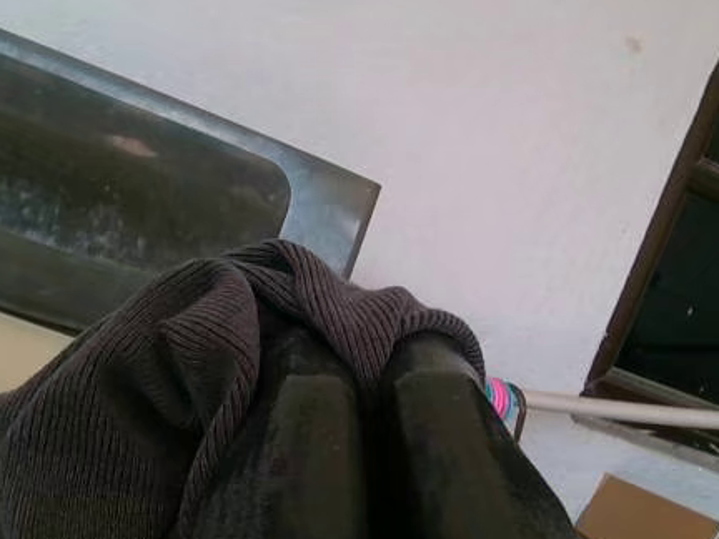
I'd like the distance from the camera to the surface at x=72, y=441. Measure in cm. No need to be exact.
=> 8 cm
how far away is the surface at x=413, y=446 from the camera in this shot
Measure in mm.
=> 68 mm
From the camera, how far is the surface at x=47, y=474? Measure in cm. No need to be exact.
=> 8 cm
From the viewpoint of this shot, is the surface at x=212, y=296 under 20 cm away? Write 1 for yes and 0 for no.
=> 1
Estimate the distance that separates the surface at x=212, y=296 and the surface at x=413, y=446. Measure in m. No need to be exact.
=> 0.04 m
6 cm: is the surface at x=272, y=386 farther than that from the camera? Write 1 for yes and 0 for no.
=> 1
